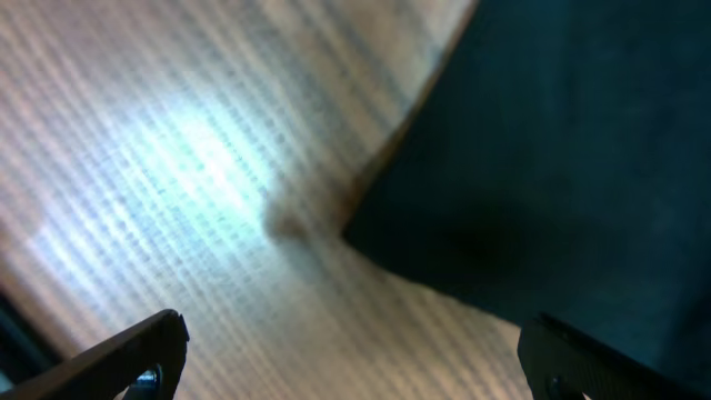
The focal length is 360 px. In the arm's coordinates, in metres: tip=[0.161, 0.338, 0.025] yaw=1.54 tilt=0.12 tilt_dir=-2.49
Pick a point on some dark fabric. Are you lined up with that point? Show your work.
Dark fabric: at (534, 210)
Going straight down, the gripper lands at: (359, 264)
Gap right in the image ≈ 0.055 m
Gap up in the image ≈ 0.023 m
Image right, in the arm's axes = (cos(yaw), sin(yaw)) = (cos(1.54), sin(1.54)) = (0.031, 1.000)
Image up, in the arm's axes = (-sin(yaw), cos(yaw)) = (-1.000, 0.031)
Move = gap right * image right + gap up * image up = 0.055 * (0.031, 1.000) + 0.023 * (-1.000, 0.031) = (-0.021, 0.056) m
Target = tip + move = (0.161, 0.338) + (-0.021, 0.056) = (0.140, 0.394) m
Length of the move = sqrt((-0.021)^2 + 0.056^2) = 0.060 m
Lined up (within 0.02 m)? 0.060 >= 0.02, so no
